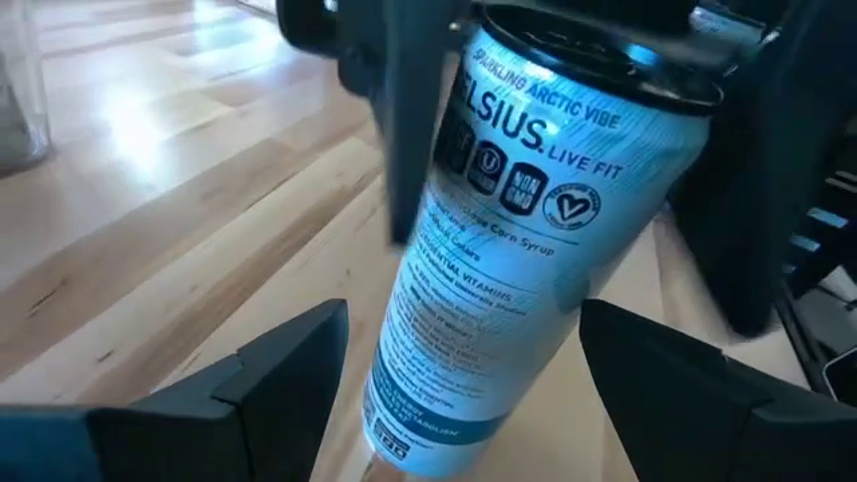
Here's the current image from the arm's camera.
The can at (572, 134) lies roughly 5.2 centimetres from the fingertips.
